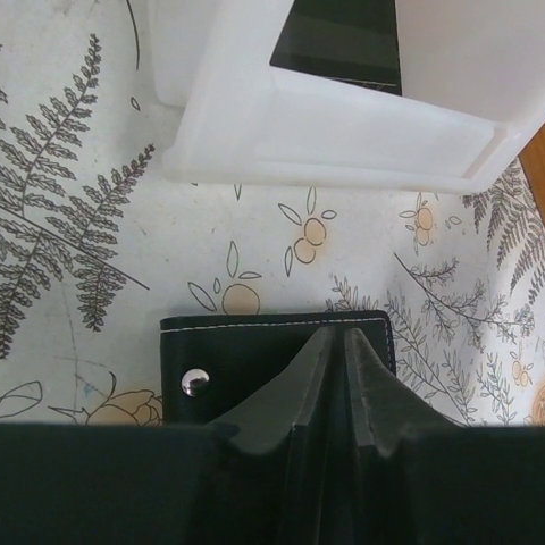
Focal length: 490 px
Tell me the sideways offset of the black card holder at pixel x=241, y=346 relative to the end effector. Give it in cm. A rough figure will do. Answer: left: 3
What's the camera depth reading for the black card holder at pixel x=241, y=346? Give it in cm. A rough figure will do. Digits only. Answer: 14
